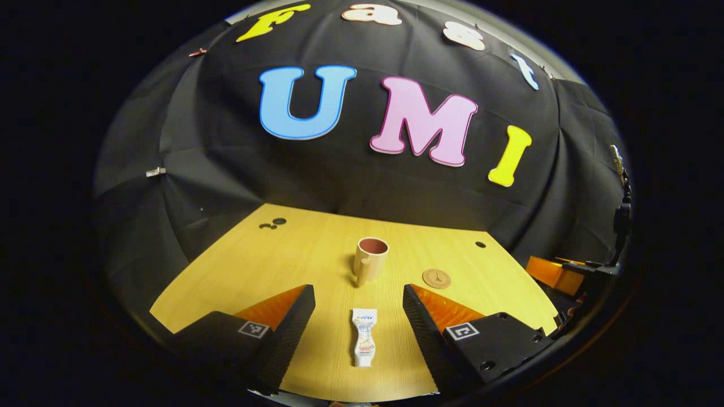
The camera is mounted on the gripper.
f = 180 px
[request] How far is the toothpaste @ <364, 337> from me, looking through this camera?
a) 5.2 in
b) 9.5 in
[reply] b
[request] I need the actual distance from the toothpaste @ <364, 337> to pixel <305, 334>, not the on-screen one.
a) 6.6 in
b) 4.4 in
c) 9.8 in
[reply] b
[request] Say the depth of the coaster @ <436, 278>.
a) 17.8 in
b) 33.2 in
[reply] a
